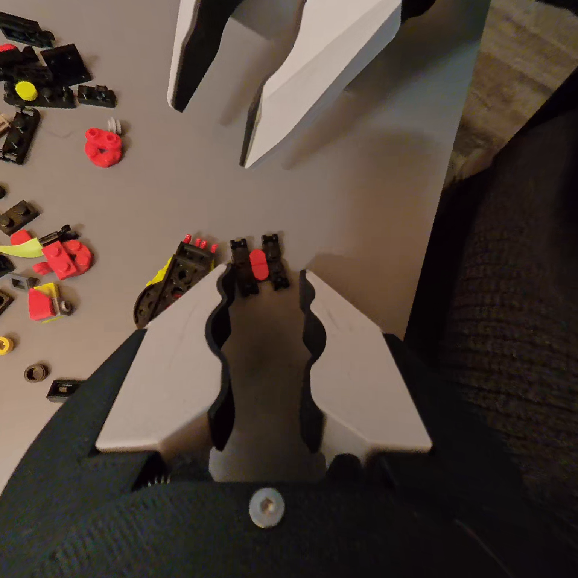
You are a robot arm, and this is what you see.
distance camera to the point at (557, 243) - 14.4 cm
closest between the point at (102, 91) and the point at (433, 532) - the point at (433, 532)
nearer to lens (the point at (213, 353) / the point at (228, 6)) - the point at (213, 353)
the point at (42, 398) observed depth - 12.2 cm
